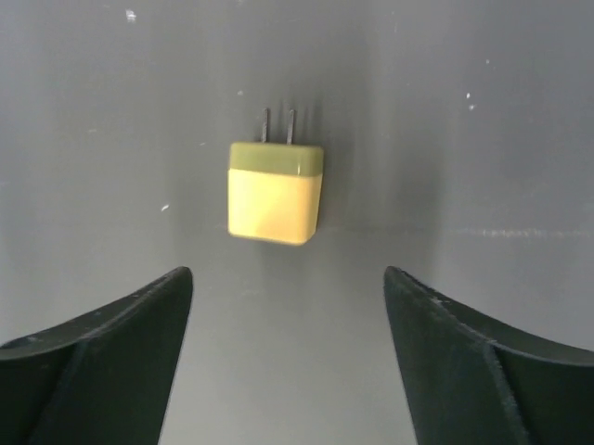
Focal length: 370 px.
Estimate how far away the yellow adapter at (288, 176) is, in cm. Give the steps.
Real span ≈ 4.4 cm
Edges: (228, 171), (322, 179)
Span in pixels = √((322 - 228)² + (179 - 171)²) = 94 px
Distance from the camera = focal length · real span / span in pixels = 370 · 4.4 / 94 = 17.3 cm
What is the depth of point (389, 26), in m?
0.16
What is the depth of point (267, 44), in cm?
17.9
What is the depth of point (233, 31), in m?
0.18
